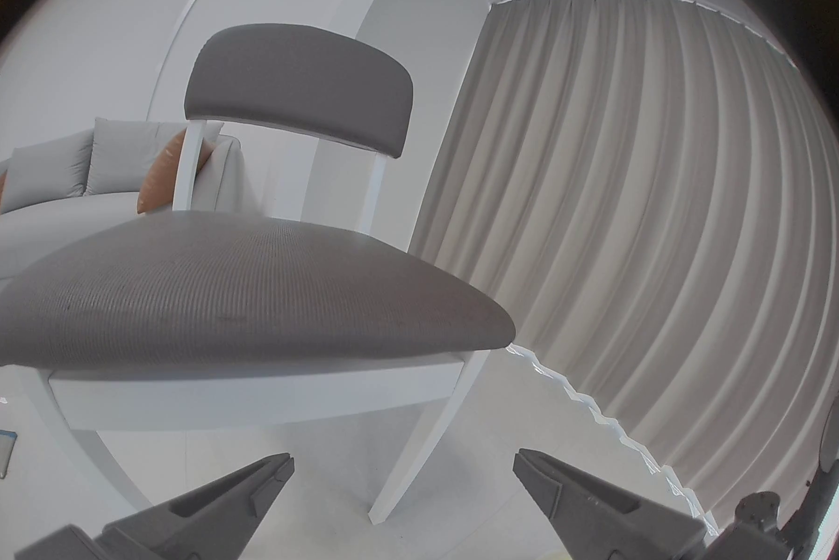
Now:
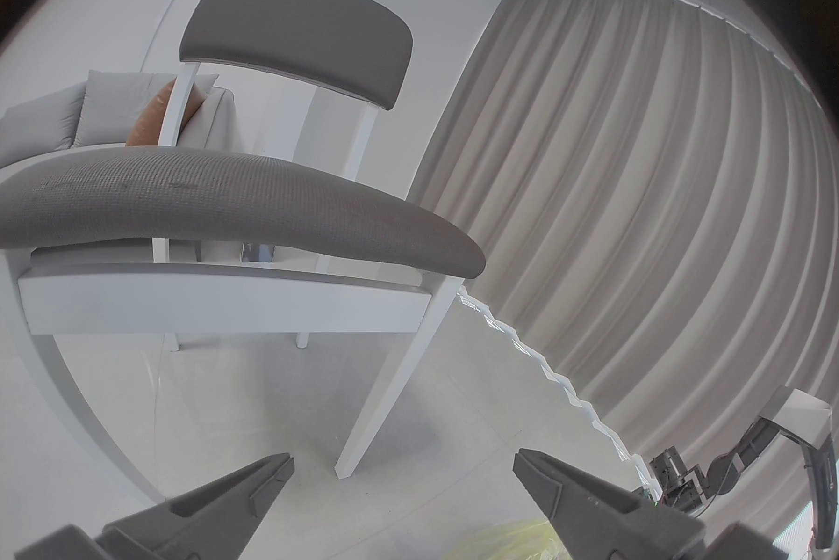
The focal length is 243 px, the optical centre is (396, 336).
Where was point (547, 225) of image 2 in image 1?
[555, 246]
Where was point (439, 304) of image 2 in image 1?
[472, 369]
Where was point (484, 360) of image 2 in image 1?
[505, 388]
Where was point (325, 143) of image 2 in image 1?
[331, 185]
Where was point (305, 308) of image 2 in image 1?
[352, 395]
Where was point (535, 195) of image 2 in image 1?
[540, 217]
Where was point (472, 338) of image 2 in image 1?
[492, 367]
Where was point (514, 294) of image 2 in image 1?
[530, 318]
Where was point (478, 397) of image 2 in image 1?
[504, 429]
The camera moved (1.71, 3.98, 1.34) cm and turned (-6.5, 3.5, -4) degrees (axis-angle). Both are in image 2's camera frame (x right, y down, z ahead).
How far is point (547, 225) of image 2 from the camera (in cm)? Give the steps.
Same point in image 1: (555, 246)
Lens distortion: too large to triangulate
Estimated depth ≈ 112.0 cm
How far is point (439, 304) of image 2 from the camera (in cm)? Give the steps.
Same point in image 1: (472, 369)
Lens distortion: small
Corrected for the turn = (472, 369) rotated by (6.5, -3.5, 4) degrees = (454, 345)
Disparity in y = 345 - 304 = 41 px
Pixels from centre = 345 - 336 = 9 px
Depth = (focal length * move down - pixels from centre * move ahead) / disparity = (243 * 3.98 - 9 * 1.34) / 41 = (967.14 - 12.06) / 41 = 955.08 / 41 = 23.3 cm
